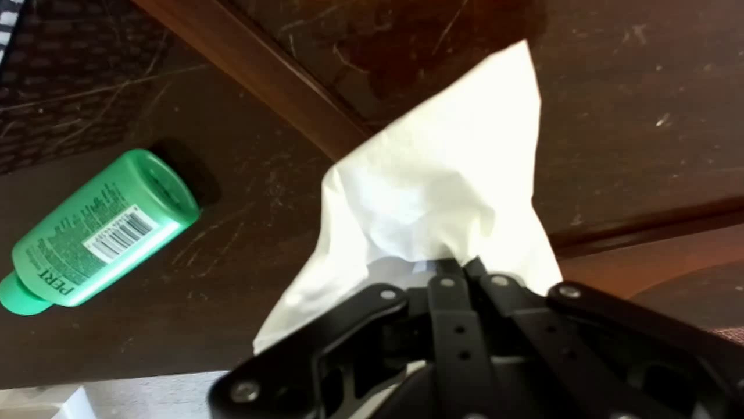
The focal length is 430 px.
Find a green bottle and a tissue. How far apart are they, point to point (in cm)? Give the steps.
Green bottle: pixel (102, 233), depth ~ 17.3 cm
Tissue: pixel (442, 180), depth ~ 13.6 cm
Offset across the image ~ 13.3 cm
Depth offset = 17.3 - 13.6 = 3.7 cm
Total distance = sqrt(offset across the image**2 + depth offset**2) = sqrt(13.3**2 + 3.7**2) = 13.8 cm
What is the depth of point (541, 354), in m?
0.09
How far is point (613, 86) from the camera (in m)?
0.17
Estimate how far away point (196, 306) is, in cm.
21.3
